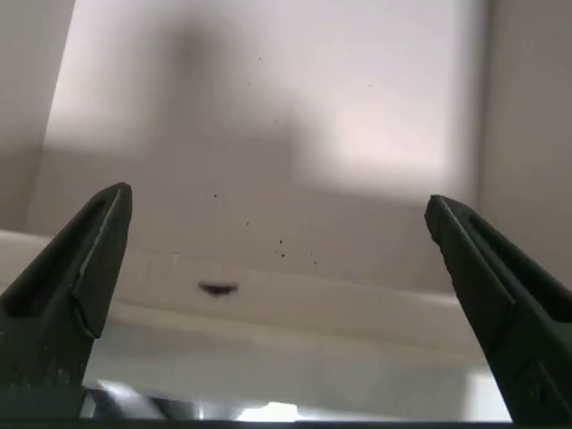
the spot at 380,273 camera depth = 27.4 cm
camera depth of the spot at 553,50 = 23.4 cm
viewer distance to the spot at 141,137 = 26.0 cm
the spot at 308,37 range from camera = 27.3 cm
